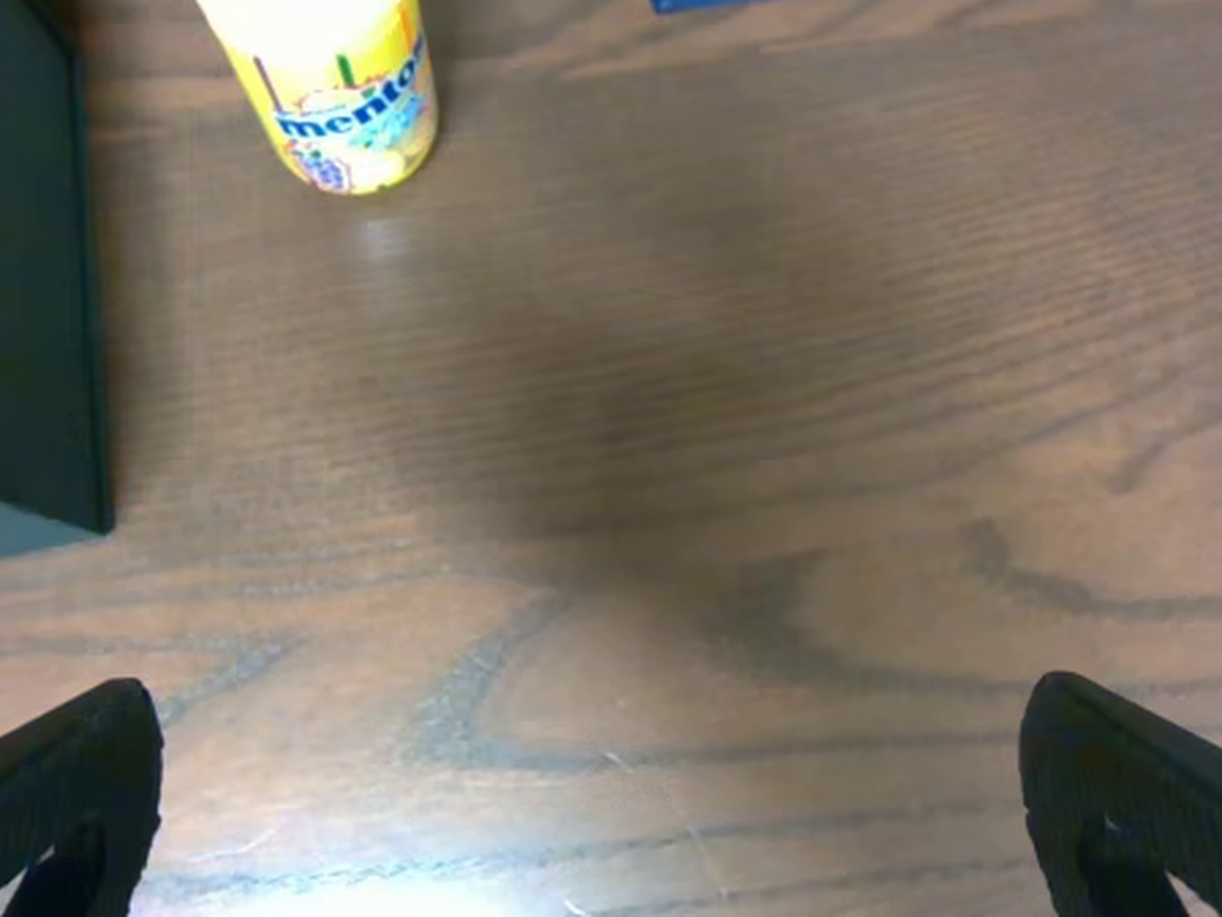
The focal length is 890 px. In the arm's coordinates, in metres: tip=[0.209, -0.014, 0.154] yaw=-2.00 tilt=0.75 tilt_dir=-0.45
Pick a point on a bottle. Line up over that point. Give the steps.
Bottle: pixel (308, 6)
Where the gripper would land: (565, 728)
Gap right in the image ≈ -0.067 m
Gap up in the image ≈ 0.171 m
Image right, in the arm's axes = (cos(yaw), sin(yaw)) = (cos(-2.00), sin(-2.00)) = (-0.416, -0.909)
Image up, in the arm's axes = (-sin(yaw), cos(yaw)) = (0.909, -0.416)
Move = gap right × image right + gap up × image up = -0.067 × (-0.416, -0.909) + 0.171 × (0.909, -0.416) = (0.183, -0.010) m
Goal = tip + move = (0.209, -0.014) + (0.183, -0.010) = (0.392, -0.024) m
Distance to move = √(0.183² + (-0.010)²) = 0.183 m
Lined up before the move (within 0.02 m)? 0.183 ≥ 0.02, so no
